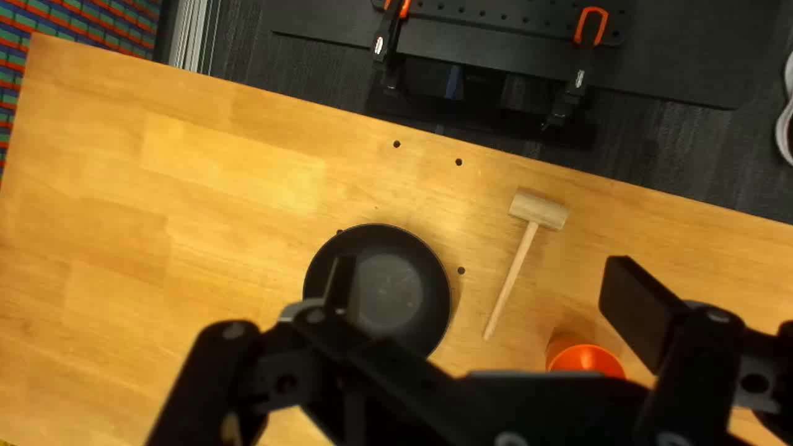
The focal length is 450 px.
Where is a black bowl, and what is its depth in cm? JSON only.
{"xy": [400, 295], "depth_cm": 56.8}
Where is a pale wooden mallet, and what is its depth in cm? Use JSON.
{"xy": [533, 208], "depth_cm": 51.1}
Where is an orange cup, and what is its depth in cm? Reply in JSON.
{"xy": [573, 355], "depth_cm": 50.9}
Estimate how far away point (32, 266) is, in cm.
68.3
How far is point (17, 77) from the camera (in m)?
0.693
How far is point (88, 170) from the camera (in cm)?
66.3
